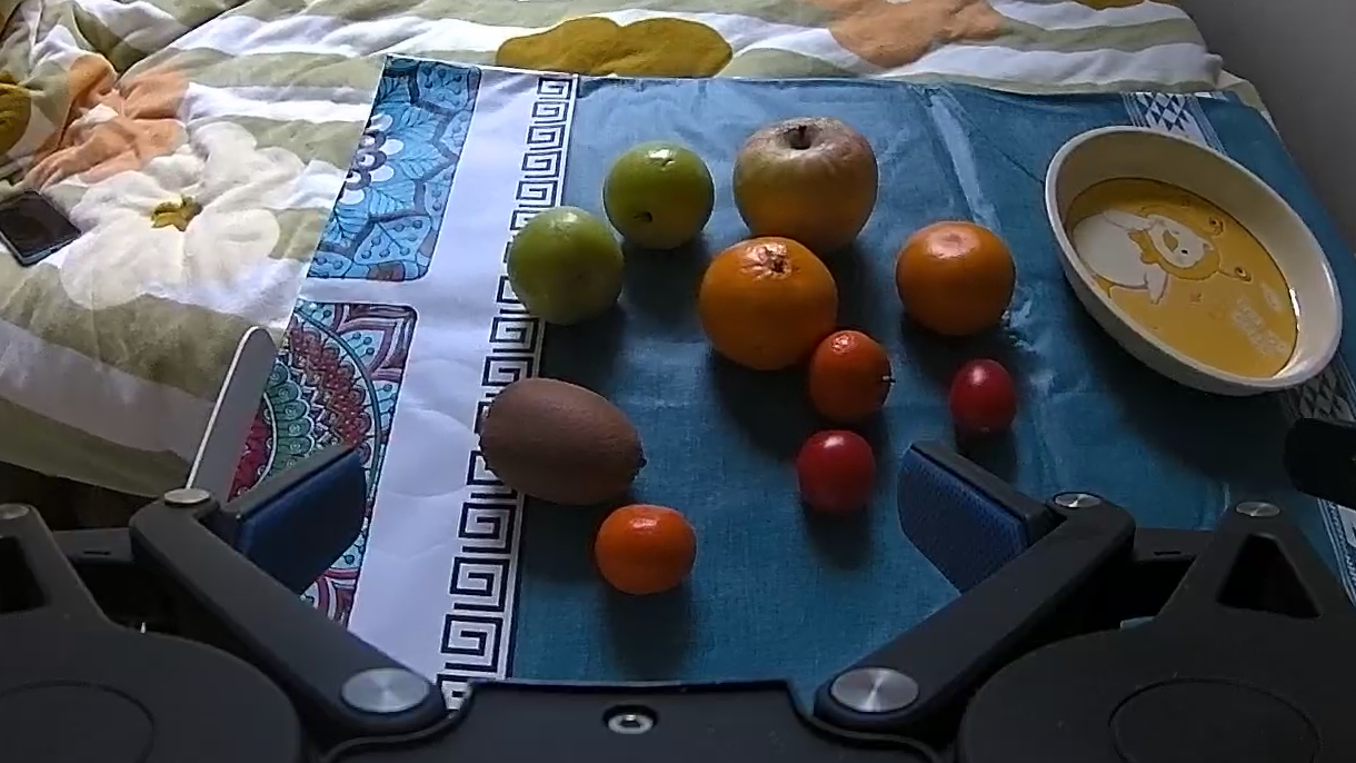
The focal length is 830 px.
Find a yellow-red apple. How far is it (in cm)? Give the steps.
Position in the image: (805, 182)
Endpoints: (736, 161), (876, 200)
Size in the image = sqrt((876 - 736)^2 + (200 - 161)^2) = 145 px
Real size ≈ 7.3 cm
Depth = focal length * real size / size in the image = 830 * 7.3 / 145 = 41.8 cm
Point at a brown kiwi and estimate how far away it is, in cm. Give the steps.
Position in the image: (559, 442)
Endpoints: (486, 410), (634, 478)
Size in the image = sqrt((634 - 486)^2 + (478 - 410)^2) = 163 px
Real size ≈ 6.4 cm
Depth = focal length * real size / size in the image = 830 * 6.4 / 163 = 32.6 cm
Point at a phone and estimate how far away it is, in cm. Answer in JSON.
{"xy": [32, 226], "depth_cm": 72.9}
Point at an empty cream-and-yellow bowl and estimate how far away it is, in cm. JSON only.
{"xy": [1313, 259], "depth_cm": 37.7}
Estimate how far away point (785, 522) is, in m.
0.324
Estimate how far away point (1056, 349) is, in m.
0.373
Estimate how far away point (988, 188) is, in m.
0.461
